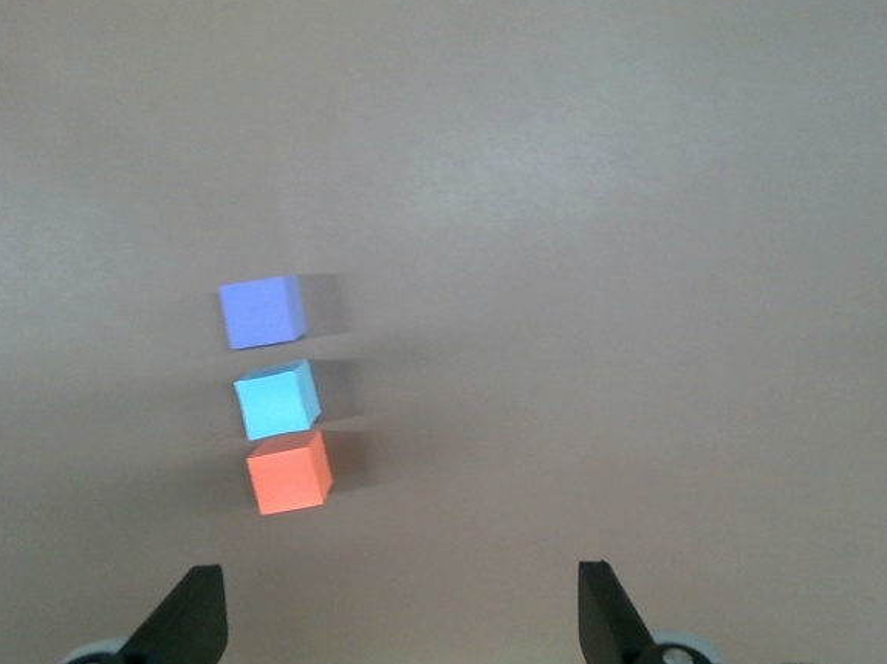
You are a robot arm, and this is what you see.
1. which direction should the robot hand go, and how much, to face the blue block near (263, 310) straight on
Move 150 mm left and 56 mm up.
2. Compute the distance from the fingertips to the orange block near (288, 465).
Close to 442 mm.
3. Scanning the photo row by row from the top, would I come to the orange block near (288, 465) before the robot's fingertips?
Yes.
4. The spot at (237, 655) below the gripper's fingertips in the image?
Yes.
